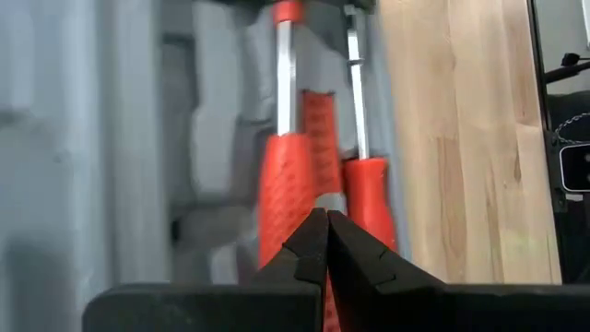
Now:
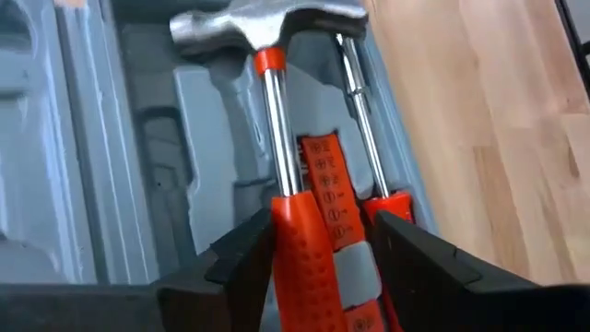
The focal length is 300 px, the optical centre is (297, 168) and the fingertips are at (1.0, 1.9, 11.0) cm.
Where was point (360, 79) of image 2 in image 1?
[363, 51]
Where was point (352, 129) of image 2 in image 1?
[345, 95]
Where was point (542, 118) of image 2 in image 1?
[500, 124]
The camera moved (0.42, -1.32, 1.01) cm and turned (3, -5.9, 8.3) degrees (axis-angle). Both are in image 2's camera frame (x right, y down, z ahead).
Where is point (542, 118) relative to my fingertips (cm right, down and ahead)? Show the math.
Match in image 1: (500, 124)
Lens distortion: small
Corrected for the turn = (500, 124) rotated by (-3, 5.9, -8.3) degrees = (538, 104)
Parallax in y = 104 - 118 = -14 px
Pixels from centre = 104 - 168 = -64 px
Depth = (focal length · move down - pixels from centre · move ahead) / parallax = (300 · (-1.32) - (-64) · 1.01) / (-14) = (-396 - (-64.64)) / (-14) = -331.36 / (-14) = 23.7 cm
Right of the camera ≈ 19.7 cm
Down from the camera ≈ -4.0 cm
Offset = (right, down, depth) - fingertips = (19.7, -4.0, 23.7) - (1.0, 1.9, 11.0) = (18.7, -5.9, 12.7) cm
Would closing now pinch that exact spot? no
